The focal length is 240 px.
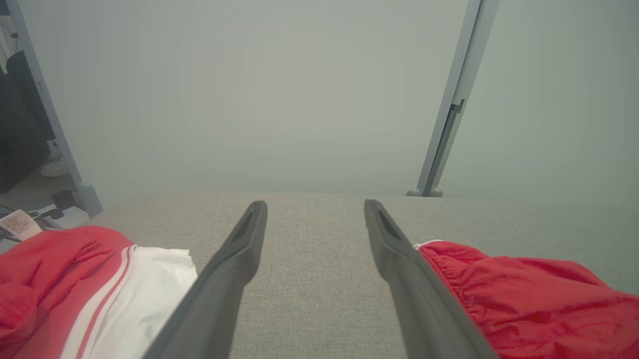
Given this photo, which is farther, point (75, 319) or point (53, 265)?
point (53, 265)

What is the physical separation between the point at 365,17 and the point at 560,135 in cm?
66.4

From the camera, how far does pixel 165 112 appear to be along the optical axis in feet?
1.950

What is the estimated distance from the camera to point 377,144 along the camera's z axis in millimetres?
678

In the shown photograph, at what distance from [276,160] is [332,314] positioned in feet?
1.690

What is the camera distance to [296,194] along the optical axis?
42.9 cm

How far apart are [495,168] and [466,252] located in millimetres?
649

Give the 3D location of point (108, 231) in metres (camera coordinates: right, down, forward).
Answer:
(-0.242, 0.047, 0.271)

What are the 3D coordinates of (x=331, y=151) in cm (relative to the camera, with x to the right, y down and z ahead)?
(3.0, -10.8, 67.6)

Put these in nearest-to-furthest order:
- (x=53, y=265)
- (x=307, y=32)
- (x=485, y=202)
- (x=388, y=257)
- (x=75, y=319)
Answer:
(x=388, y=257) → (x=75, y=319) → (x=53, y=265) → (x=485, y=202) → (x=307, y=32)

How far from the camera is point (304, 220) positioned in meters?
0.352

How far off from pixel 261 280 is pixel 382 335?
0.123m

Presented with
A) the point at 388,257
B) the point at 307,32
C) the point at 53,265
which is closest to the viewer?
the point at 388,257

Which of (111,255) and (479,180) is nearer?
(111,255)

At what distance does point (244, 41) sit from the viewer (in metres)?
0.535

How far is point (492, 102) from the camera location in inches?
25.37

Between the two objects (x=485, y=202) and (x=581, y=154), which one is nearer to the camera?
(x=485, y=202)

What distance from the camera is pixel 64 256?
209 millimetres

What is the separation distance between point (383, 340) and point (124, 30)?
0.733 m

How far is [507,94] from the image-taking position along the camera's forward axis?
0.633 m

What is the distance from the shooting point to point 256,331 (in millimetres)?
203

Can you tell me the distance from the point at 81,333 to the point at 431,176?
79.7 centimetres

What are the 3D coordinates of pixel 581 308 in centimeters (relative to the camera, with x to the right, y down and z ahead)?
(20.5, 9.3, 18.0)
